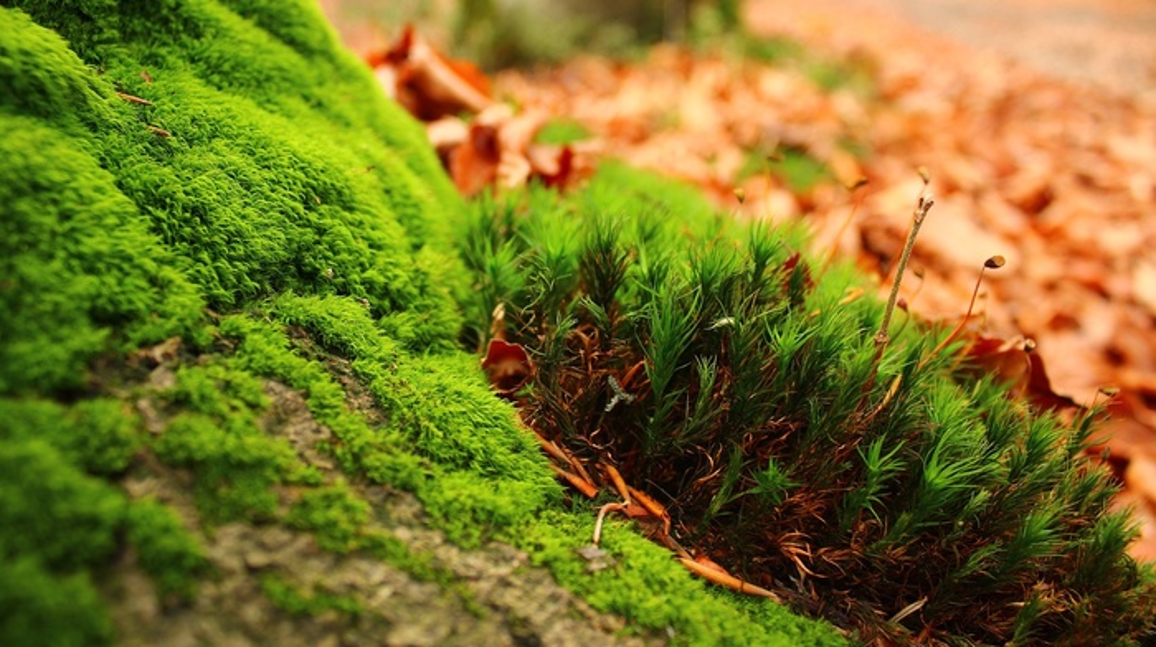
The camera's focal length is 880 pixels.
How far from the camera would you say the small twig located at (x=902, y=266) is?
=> Estimated at 285 mm.
